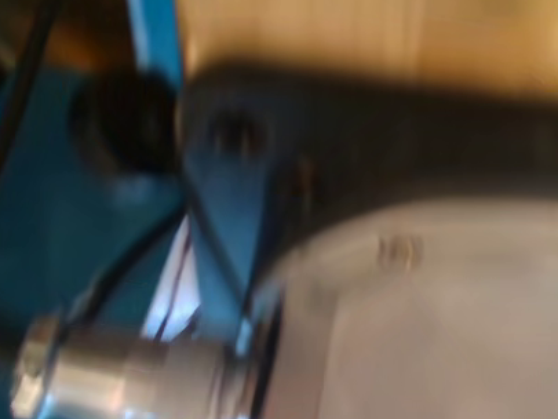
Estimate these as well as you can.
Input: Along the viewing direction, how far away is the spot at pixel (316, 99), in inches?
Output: Roughly 5.8 in.
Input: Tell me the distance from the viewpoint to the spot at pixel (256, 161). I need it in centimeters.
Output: It's 16.0 cm away.
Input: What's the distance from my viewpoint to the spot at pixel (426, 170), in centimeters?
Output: I'd estimate 15.4 cm.
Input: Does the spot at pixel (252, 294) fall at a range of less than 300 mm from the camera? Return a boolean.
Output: True
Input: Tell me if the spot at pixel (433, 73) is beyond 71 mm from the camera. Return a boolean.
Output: True
